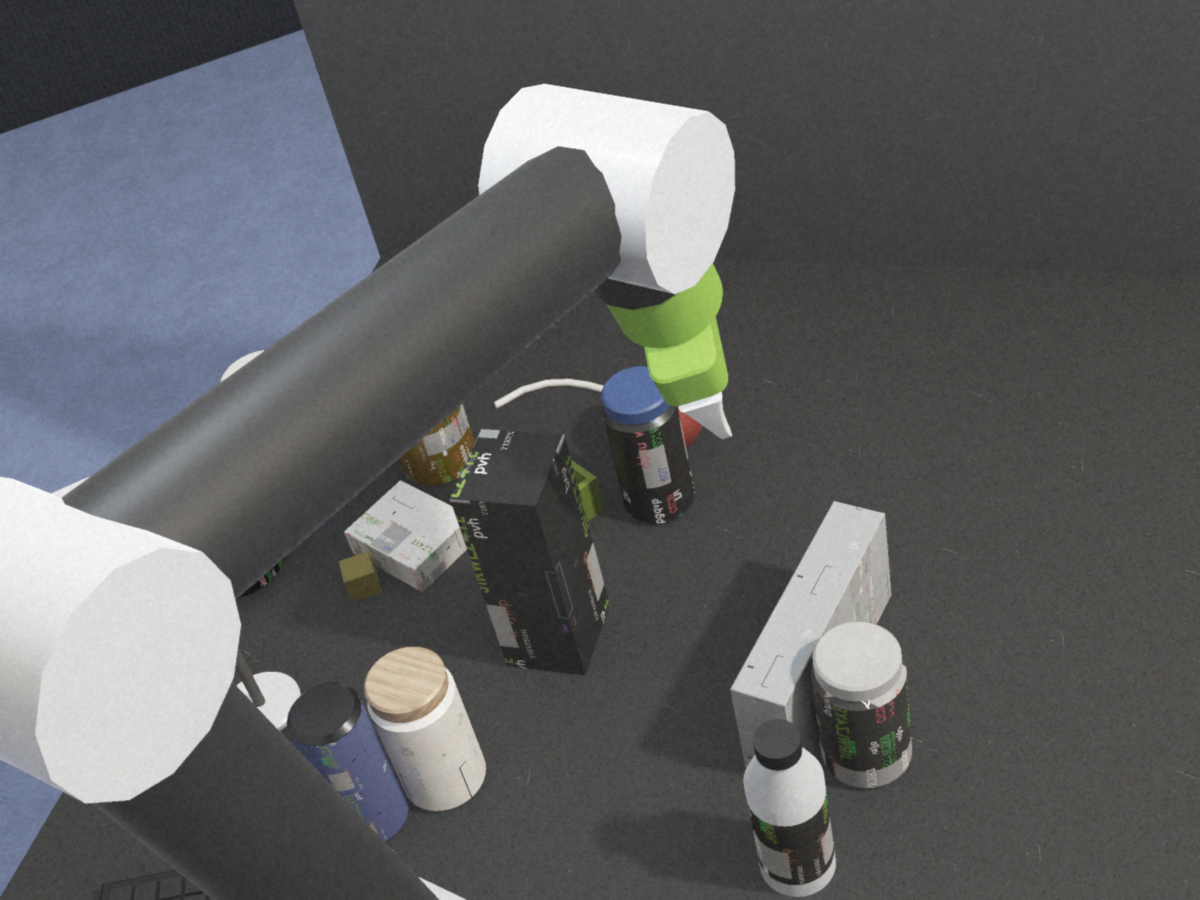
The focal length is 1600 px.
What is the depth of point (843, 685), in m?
1.05
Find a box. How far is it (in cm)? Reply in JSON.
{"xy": [806, 613], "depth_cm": 113.0}
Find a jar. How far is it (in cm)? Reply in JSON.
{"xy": [424, 728], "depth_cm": 110.7}
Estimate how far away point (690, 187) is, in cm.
90.6
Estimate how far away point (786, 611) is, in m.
1.14
